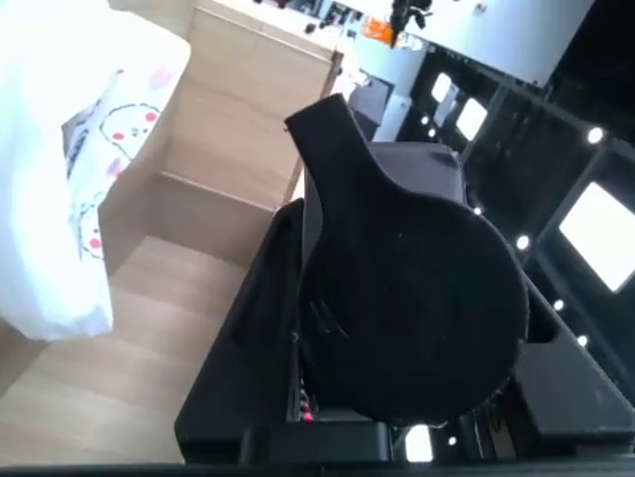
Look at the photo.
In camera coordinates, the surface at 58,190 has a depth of 0.342 metres.
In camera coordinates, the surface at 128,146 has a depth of 0.474 metres.
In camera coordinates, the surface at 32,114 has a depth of 0.285 metres.
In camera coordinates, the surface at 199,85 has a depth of 0.775 metres.
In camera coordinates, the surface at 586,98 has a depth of 4.118 metres.
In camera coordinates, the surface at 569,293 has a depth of 3.443 metres.
